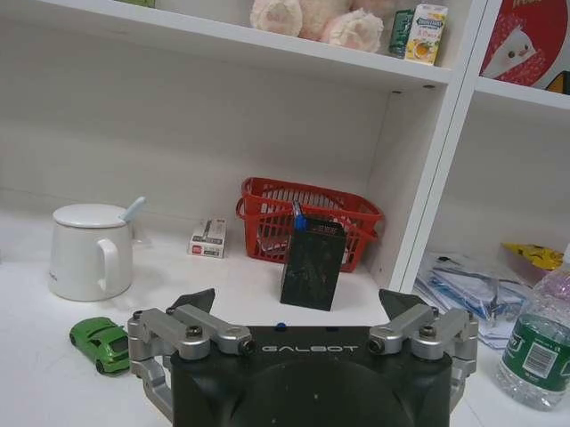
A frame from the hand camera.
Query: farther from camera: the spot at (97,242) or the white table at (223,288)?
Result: the white table at (223,288)
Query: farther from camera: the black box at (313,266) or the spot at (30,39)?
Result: the spot at (30,39)
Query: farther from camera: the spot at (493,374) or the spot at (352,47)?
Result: the spot at (352,47)
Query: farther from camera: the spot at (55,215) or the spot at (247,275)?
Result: the spot at (247,275)
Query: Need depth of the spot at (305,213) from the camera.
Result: 54.4 cm
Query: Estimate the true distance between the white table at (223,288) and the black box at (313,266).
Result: 12.7 cm
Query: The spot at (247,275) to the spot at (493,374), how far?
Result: 33.6 cm
